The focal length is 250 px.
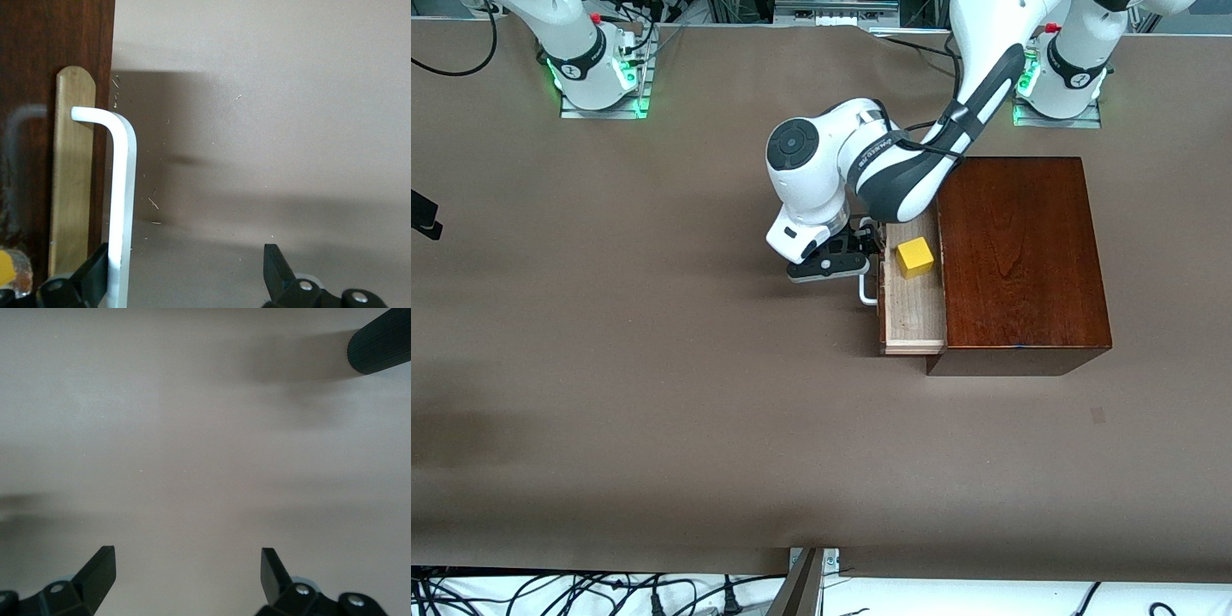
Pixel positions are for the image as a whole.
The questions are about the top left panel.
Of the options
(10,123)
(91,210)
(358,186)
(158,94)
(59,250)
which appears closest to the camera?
(10,123)

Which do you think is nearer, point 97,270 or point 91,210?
point 97,270

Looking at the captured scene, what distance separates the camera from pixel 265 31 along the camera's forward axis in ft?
0.822

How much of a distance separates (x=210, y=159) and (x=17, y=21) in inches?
7.43

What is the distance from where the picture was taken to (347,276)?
25.0cm

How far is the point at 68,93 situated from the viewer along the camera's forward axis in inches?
5.65

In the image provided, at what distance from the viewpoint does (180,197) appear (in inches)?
10.92

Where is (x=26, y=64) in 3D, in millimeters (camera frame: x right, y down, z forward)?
(-93, -47, 126)

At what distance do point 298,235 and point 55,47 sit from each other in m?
0.258

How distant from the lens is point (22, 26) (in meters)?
0.124

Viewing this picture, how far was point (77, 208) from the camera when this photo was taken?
0.154 m

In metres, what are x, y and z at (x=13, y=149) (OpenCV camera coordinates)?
(-0.097, -0.004, 0.124)

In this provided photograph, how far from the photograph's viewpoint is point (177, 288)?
0.285m

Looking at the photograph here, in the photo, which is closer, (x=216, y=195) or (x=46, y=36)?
(x=46, y=36)

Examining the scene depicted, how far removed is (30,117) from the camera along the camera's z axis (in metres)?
0.130

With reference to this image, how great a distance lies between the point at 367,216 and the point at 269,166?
10.7 cm

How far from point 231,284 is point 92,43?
0.263 m
